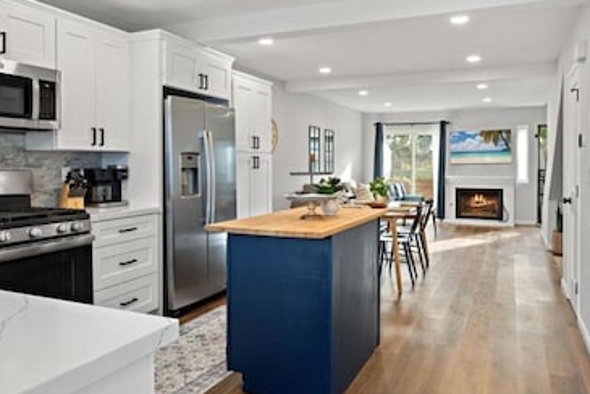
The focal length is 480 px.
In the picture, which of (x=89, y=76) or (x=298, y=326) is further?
(x=89, y=76)

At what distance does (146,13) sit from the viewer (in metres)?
4.07

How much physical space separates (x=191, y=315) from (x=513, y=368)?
98.0 inches

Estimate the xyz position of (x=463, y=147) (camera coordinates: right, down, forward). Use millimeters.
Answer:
(3697, -1088, 10114)

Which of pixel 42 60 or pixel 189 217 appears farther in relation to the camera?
pixel 189 217

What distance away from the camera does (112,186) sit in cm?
407

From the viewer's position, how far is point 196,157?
13.7 ft

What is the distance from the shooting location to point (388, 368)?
291cm

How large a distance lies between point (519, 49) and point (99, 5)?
4114 millimetres

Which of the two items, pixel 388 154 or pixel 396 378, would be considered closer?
pixel 396 378

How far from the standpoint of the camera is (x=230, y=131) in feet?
15.0

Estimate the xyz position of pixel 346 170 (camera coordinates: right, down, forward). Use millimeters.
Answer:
(1133, -585, 10088)

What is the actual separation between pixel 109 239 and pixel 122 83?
1288 millimetres

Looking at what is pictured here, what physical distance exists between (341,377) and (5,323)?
190 centimetres

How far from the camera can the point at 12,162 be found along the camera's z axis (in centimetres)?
357

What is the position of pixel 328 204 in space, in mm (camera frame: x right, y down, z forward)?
(216, 39, 2901)

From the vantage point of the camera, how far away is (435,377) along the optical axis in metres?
2.78

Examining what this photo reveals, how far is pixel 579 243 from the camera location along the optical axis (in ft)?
11.8

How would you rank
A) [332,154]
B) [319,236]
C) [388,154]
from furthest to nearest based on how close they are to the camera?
[388,154]
[332,154]
[319,236]

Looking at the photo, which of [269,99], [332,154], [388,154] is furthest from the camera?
[388,154]

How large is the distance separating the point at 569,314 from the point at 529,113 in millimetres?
6740

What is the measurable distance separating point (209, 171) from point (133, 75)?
1.01 metres

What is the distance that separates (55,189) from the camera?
3.87 m
